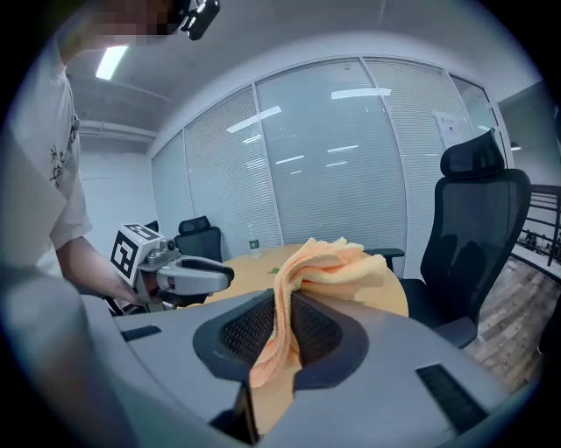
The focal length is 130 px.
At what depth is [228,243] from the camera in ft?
4.672

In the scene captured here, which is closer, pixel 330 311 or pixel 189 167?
pixel 330 311

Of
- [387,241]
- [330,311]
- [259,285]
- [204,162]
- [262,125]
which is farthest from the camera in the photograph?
[204,162]

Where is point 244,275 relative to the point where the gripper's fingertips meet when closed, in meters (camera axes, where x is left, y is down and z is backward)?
(0.198, 0.230, -0.575)

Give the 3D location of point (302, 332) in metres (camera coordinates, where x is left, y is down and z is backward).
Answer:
(-0.015, 0.079, -0.080)

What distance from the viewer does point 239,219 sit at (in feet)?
4.323

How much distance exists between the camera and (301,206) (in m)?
1.111

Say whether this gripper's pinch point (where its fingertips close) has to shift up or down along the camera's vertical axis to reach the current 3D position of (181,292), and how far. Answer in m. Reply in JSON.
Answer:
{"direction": "down", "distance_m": 0.034}

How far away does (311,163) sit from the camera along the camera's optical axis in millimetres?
1021

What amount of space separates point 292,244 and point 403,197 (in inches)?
40.26

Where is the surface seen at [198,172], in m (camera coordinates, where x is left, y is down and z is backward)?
(1.004, -0.612, -1.391)

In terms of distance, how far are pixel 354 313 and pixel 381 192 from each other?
1.169 metres

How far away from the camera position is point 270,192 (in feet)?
3.834

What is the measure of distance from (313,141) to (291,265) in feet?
3.808

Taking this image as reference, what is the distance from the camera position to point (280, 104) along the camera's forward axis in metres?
0.987

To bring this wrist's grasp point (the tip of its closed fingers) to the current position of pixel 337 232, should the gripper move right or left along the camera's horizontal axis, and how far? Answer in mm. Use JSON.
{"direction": "right", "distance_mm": 478}

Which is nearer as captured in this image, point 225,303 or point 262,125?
point 225,303

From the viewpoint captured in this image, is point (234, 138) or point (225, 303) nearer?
point (225, 303)

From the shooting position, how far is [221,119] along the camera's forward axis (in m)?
1.188

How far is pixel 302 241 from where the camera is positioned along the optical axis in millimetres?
1167

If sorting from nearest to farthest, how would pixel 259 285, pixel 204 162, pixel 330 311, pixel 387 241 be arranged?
pixel 330 311 < pixel 259 285 < pixel 387 241 < pixel 204 162

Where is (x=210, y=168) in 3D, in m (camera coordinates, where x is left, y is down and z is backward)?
(0.796, -0.618, -1.324)

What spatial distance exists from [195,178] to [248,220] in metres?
0.919

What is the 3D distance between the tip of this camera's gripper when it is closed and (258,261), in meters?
0.797

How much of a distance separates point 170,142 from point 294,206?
2191mm

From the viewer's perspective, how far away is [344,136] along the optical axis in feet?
2.967

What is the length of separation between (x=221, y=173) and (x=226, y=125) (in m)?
0.543
